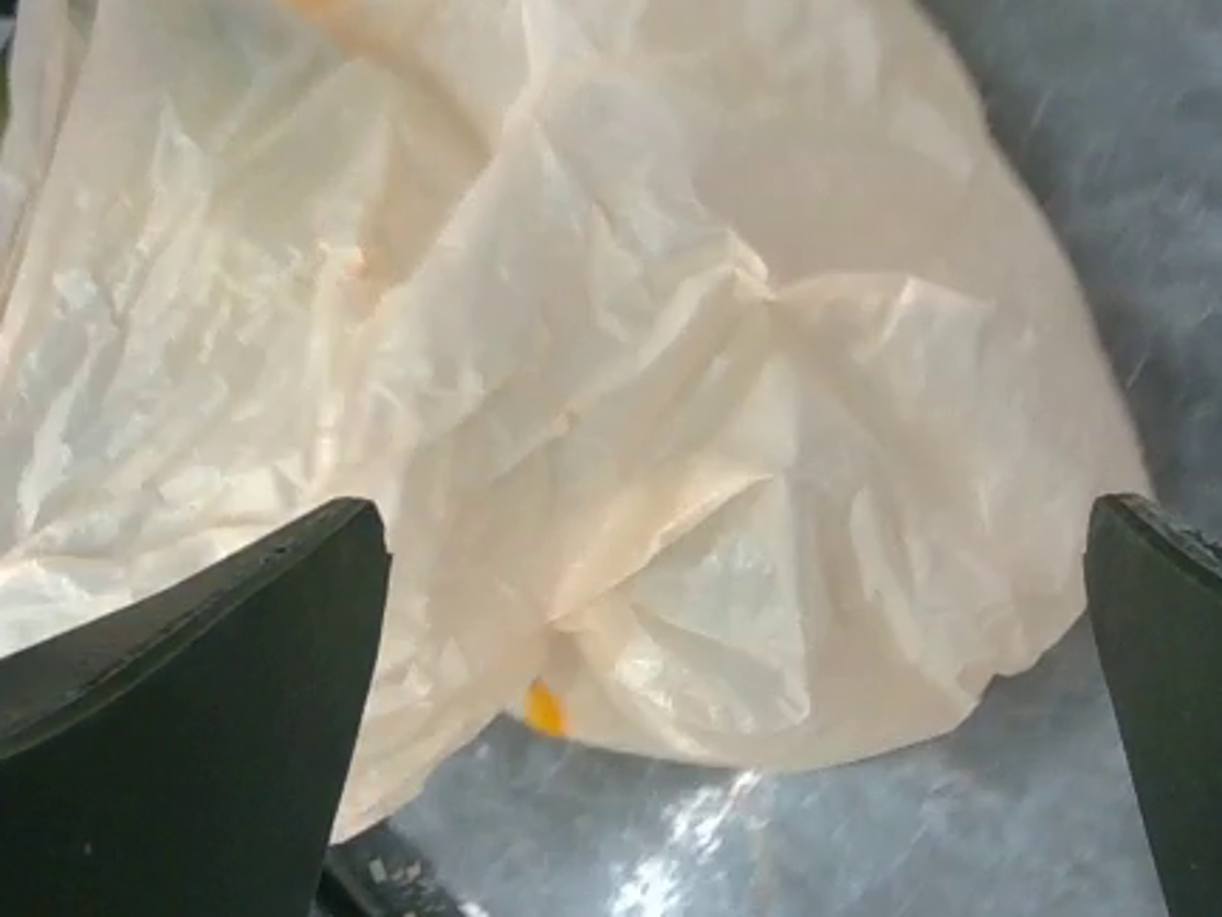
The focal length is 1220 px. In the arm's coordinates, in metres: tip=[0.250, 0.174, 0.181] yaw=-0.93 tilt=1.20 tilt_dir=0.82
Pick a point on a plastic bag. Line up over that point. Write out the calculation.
Plastic bag: pixel (523, 235)
Where the gripper would land: (962, 599)
Gap right in the picture ≈ -0.053 m
Gap up in the picture ≈ 0.057 m
Picture right, in the arm's axes = (cos(yaw), sin(yaw)) = (cos(-0.93), sin(-0.93)) = (0.598, -0.802)
Picture up, in the arm's axes = (-sin(yaw), cos(yaw)) = (0.802, 0.598)
Move = gap right × picture right + gap up × picture up = -0.053 × (0.598, -0.802) + 0.057 × (0.802, 0.598) = (0.014, 0.077) m
New position = tip + move = (0.250, 0.174) + (0.014, 0.077) = (0.264, 0.251) m
Distance to move = √(0.014² + 0.077²) = 0.078 m
Lined up to begin with (within 0.02 m)? 0.078 ≥ 0.02, so no
